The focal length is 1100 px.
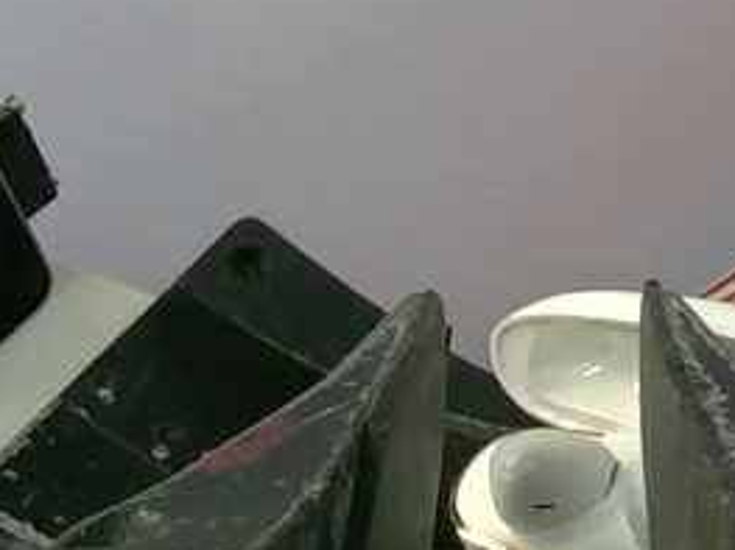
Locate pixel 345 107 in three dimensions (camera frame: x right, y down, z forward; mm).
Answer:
(-13, -103, 678)

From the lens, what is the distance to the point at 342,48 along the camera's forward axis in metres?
0.667

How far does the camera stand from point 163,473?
0.202 meters

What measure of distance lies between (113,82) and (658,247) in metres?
0.374

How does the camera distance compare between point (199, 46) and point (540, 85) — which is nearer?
point (199, 46)

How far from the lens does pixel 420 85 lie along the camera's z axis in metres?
0.686

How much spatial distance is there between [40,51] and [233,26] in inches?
4.08

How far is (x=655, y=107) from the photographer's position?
2.391 ft

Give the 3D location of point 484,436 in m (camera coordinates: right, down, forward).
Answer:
(0.020, 0.027, 0.184)

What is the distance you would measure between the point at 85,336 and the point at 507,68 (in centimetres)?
51.2

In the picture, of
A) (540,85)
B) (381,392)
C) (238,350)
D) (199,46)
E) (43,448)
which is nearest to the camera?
(381,392)

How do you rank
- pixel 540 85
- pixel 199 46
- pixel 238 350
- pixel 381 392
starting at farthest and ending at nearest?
pixel 540 85
pixel 199 46
pixel 238 350
pixel 381 392

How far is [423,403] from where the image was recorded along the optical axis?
12.5 cm

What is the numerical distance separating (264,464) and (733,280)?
2.194 feet

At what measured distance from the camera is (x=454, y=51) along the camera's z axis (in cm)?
68.5

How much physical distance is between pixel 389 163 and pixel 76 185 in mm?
181

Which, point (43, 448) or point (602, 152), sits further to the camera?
point (602, 152)

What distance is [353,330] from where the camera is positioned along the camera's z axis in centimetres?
21.5

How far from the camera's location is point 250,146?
26.42 inches

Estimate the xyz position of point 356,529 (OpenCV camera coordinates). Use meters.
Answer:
(-0.001, 0.019, 0.086)

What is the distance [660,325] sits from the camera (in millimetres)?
128

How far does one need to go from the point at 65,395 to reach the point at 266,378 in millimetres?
35

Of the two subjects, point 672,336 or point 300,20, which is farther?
point 300,20
